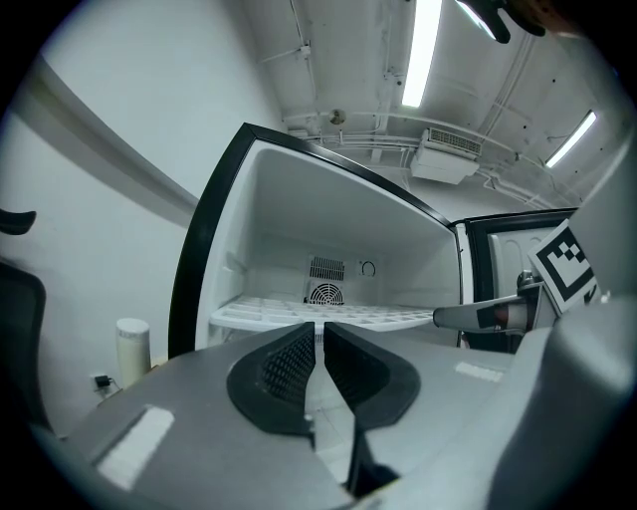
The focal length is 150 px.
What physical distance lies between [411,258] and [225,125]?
126.5cm

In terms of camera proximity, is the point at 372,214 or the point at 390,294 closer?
the point at 372,214

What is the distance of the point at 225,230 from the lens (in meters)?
0.097

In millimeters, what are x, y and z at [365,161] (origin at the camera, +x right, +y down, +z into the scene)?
(709, -1415, 2067)

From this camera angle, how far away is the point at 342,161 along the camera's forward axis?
15.1 centimetres

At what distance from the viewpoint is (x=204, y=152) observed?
2.080ft

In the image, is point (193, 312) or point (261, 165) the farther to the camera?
point (261, 165)

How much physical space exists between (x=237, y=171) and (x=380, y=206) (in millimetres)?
174

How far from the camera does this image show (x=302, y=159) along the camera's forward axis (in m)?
0.135

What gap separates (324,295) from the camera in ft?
1.089

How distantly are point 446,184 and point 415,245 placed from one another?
2657 mm

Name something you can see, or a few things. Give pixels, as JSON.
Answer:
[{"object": "shelf", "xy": [327, 315]}]

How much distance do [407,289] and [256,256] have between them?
1.158ft

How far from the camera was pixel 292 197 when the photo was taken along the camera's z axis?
18.9 centimetres

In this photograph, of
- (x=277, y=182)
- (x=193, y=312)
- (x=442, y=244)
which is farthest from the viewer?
(x=442, y=244)

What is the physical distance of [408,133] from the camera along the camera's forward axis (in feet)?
5.051

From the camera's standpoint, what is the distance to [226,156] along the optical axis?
10.3 centimetres

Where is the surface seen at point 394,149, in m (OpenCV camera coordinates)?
(1.043, -1.445, 1.732)
